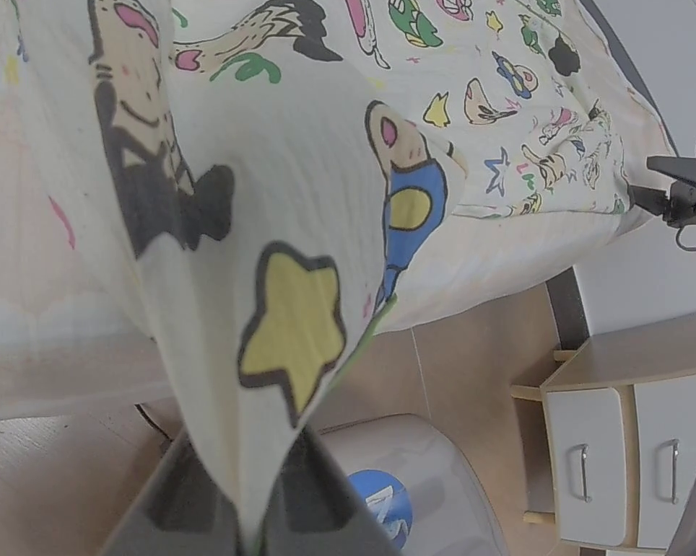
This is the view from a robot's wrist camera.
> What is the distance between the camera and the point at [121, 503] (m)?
0.404 meters
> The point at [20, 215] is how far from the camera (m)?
0.074 meters
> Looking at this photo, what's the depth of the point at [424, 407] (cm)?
74.2 centimeters
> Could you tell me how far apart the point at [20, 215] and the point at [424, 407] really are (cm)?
75.7 centimeters
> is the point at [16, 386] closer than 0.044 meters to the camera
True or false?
False
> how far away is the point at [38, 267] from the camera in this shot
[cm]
7.7 centimeters
